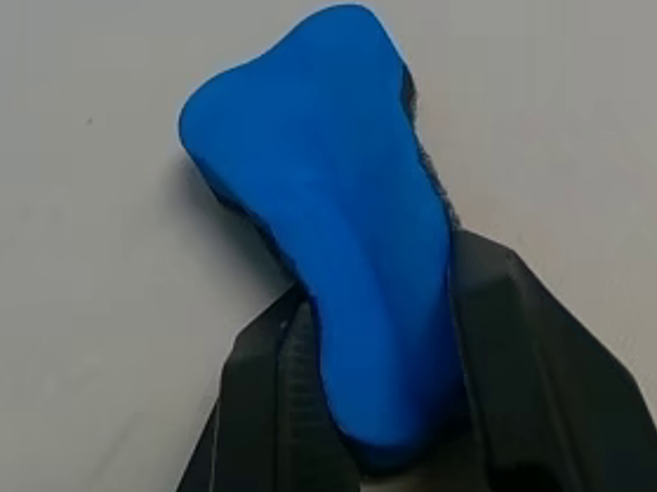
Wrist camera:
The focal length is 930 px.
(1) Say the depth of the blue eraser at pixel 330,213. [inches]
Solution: Roughly 5.2in from the viewpoint.
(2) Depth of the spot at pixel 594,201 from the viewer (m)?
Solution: Roughly 0.133m from the viewpoint.
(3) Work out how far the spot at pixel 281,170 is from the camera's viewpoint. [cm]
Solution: The depth is 13.5cm.
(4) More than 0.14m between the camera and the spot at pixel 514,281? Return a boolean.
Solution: False
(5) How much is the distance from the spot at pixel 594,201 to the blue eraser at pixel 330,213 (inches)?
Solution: Around 1.5in, point to point.
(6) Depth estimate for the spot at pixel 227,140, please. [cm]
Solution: Close to 13.8cm.
